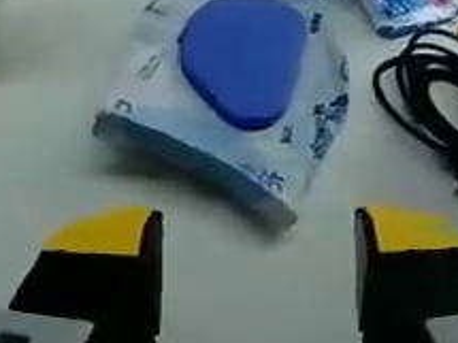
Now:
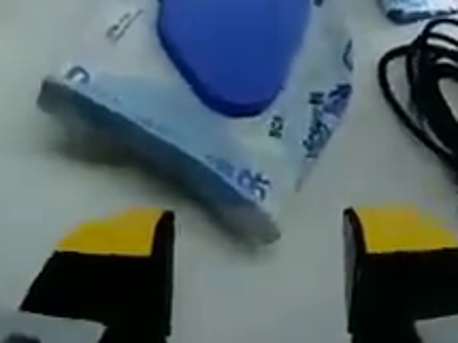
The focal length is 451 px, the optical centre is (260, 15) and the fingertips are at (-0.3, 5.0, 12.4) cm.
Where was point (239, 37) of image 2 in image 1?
[249, 65]
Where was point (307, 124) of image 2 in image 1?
[313, 131]
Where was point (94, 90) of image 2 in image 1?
[138, 117]
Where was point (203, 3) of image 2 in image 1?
[216, 40]
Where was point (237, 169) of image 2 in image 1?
[258, 170]
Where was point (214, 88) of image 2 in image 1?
[232, 108]
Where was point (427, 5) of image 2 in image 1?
[414, 19]
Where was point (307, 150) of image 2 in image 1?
[314, 152]
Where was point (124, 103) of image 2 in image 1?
[164, 125]
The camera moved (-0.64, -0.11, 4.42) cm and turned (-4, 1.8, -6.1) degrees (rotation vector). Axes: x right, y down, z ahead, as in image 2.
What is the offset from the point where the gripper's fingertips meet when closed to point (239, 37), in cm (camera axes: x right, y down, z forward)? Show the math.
Same point in image 1: (249, 65)
Lens distortion: small
Corrected for the turn = (249, 65) rotated by (4, -1.8, 6.1) degrees = (231, 31)
Parallax in x = 231 - 239 = -8 px, too small to triangulate
Estimated depth ≈ 21.5 cm
Right of the camera = (x - centre x) · depth / focal length = (239 - 260) · 21.5 / 451 = -1.0 cm
Down from the camera = (y - centre y) · depth / focal length = (37 - 15) · 21.5 / 451 = 1.0 cm
From the fingertips = (right, down, depth) - fingertips = (-1.0, 1.0, 21.5) - (-0.3, 5.0, 12.4) = (-0.7, -4.0, 9.1) cm
Between the fingers? no
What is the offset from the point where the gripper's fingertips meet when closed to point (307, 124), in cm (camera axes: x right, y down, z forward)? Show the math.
Same point in image 1: (313, 131)
Lens distortion: small
Corrected for the turn = (313, 131) rotated by (4, -1.8, 6.1) degrees = (287, 102)
Parallax in y = 102 - 124 = -22 px
Pixels from centre = 102 - 15 = 87 px
Depth = (focal length · move down - pixels from centre · move ahead) / parallax = (451 · (-0.11) - 87 · 4.42) / (-22) = (-49.61 - 384.54) / (-22) = -434.15 / (-22) = 19.7 cm
Right of the camera = (x - centre x) · depth / focal length = (307 - 260) · 19.7 / 451 = 2.1 cm
Down from the camera = (y - centre y) · depth / focal length = (124 - 15) · 19.7 / 451 = 4.8 cm
From the fingertips = (right, down, depth) - fingertips = (2.1, 4.8, 19.7) - (-0.3, 5.0, 12.4) = (2.4, -0.2, 7.3) cm
Between the fingers? no
